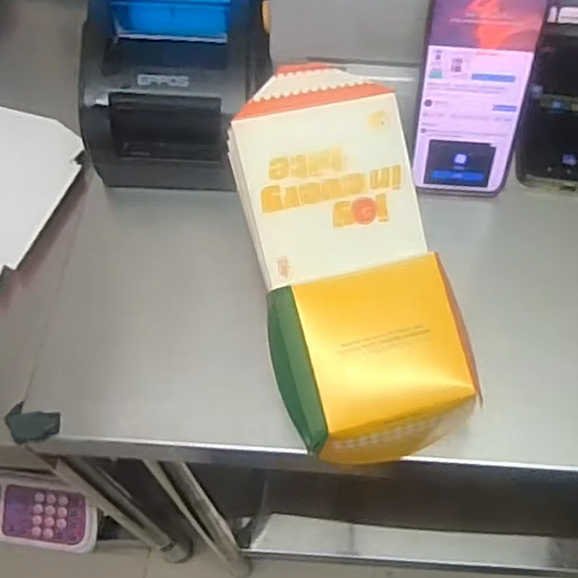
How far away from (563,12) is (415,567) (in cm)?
88.8

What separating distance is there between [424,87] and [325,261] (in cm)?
14.6

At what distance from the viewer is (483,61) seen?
460 mm

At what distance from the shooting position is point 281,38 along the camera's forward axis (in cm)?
49.3

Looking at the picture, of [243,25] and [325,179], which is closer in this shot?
[325,179]

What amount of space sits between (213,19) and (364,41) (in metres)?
0.119

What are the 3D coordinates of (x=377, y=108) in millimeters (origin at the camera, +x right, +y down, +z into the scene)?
(59, -113, 438)

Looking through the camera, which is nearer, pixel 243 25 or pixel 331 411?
pixel 331 411

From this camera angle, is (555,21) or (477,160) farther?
(555,21)

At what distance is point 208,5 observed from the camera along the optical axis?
0.529 metres

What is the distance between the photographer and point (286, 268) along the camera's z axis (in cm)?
44.1

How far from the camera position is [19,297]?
0.552 meters

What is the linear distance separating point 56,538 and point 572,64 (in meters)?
0.900

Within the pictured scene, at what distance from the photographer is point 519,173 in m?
0.539

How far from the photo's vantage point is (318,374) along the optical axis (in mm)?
378

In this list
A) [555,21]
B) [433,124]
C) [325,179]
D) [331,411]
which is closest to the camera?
[331,411]

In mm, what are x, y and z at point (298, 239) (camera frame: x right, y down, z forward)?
(8, -30, 440)

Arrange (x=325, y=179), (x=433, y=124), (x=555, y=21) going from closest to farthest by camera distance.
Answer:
(x=325, y=179)
(x=433, y=124)
(x=555, y=21)

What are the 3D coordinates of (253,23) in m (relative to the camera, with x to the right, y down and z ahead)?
(-0.022, -0.186, 0.507)

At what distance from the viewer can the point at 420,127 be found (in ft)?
1.635

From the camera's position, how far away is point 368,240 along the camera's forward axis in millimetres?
443

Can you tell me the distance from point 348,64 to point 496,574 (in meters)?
0.902

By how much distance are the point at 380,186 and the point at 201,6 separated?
20.5cm
